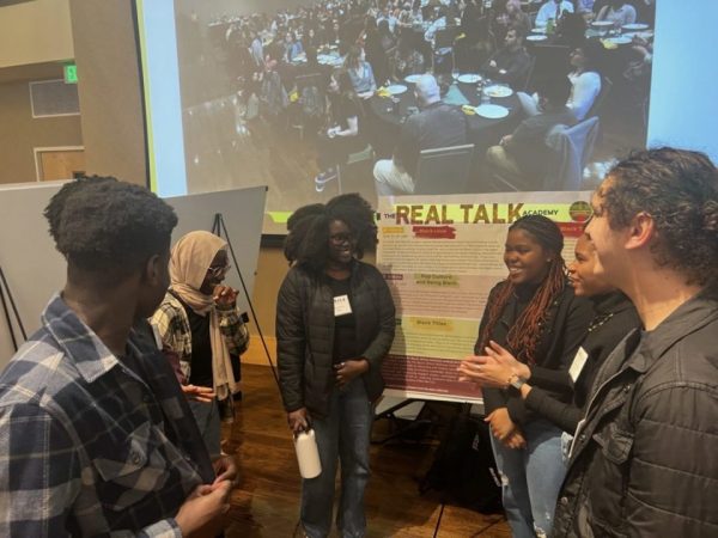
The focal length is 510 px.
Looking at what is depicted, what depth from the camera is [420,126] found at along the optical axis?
3145 millimetres

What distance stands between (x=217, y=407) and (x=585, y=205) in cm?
170

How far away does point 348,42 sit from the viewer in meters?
3.27

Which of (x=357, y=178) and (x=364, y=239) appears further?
(x=357, y=178)

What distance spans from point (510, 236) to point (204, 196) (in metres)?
1.44

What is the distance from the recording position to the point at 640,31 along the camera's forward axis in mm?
2602

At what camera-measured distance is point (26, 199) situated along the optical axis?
199 centimetres

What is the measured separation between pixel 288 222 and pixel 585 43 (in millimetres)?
1852

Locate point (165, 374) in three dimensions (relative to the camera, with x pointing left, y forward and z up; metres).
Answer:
(0.38, 1.01, -0.21)

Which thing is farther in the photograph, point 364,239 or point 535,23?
point 535,23

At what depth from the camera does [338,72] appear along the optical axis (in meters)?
3.33

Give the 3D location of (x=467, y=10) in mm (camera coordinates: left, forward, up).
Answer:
(-616, 2930, 1474)

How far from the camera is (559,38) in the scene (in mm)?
2754

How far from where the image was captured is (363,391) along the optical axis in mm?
2061

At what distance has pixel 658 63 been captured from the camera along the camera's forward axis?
2.60m

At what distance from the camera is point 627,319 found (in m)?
1.34

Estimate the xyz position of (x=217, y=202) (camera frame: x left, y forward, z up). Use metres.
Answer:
(0.69, 2.52, 0.32)

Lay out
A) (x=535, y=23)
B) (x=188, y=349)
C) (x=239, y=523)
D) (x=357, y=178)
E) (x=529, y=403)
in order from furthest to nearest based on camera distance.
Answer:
(x=357, y=178) > (x=535, y=23) > (x=239, y=523) > (x=188, y=349) > (x=529, y=403)

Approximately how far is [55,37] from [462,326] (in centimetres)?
464

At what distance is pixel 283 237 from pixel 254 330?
864mm

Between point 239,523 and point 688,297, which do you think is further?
point 239,523

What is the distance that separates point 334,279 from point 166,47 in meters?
2.76

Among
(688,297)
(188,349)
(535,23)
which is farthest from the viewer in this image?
(535,23)
